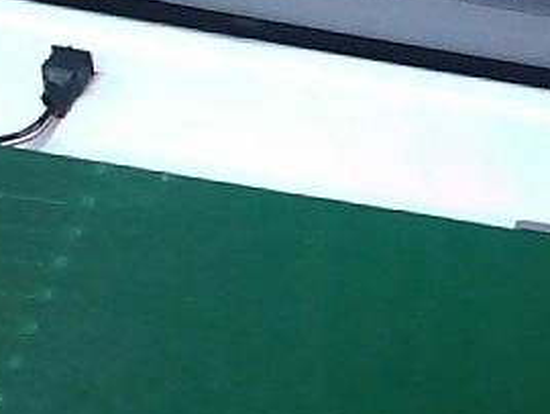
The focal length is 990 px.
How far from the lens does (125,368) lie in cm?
34.0

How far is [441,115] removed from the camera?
20.58 inches

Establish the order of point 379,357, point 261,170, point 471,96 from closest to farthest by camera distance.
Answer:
point 379,357
point 261,170
point 471,96

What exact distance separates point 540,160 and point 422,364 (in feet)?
0.658

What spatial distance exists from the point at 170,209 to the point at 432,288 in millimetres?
104

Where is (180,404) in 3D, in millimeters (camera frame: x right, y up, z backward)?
(-30, -64, -329)

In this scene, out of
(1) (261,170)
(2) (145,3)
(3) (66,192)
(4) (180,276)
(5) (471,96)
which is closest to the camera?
(4) (180,276)

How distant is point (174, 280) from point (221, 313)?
2.2 cm

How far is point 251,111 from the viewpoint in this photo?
52.4cm

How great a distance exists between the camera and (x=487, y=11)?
1.696 ft

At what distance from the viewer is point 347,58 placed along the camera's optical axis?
1.817 feet

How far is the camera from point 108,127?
20.28 inches

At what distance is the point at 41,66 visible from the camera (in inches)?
21.46

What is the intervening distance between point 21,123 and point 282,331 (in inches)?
8.91

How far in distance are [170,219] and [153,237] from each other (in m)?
0.010

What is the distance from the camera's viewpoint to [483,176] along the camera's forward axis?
1.614 feet

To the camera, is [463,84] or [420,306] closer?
[420,306]

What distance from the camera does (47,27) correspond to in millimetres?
569

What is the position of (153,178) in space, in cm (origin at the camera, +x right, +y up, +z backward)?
(-4.6, 1.1, -39.7)

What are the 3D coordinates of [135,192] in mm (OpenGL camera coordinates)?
(-52, 5, -392)

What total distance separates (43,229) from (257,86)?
0.187 meters

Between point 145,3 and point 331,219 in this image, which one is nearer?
point 331,219

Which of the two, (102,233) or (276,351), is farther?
(102,233)
